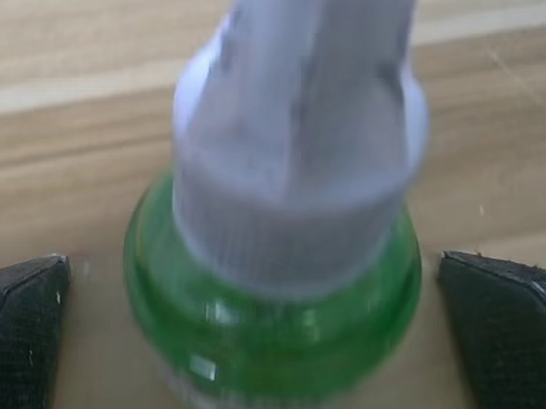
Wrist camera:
Measured from the camera, the grey-white cap at [284, 262] is 6.5 cm away.
The spot at [74, 245] and the grey-white cap at [284, 262] sit about 6.1 cm from each other.
In this image, the depth of the spot at [74, 245] is roughly 11.0 cm.
The spot at [532, 138] appears at a camera distance of 13.8 cm.
